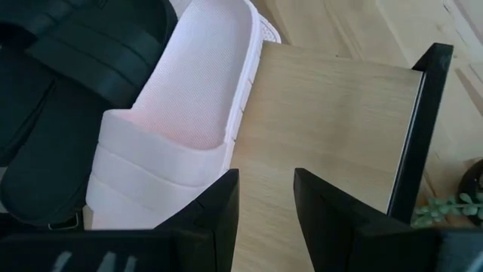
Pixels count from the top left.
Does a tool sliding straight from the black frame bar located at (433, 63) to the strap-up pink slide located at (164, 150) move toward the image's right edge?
no
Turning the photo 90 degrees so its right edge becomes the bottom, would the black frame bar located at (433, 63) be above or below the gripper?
below
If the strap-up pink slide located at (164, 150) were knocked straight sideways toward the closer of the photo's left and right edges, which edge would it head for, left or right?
left
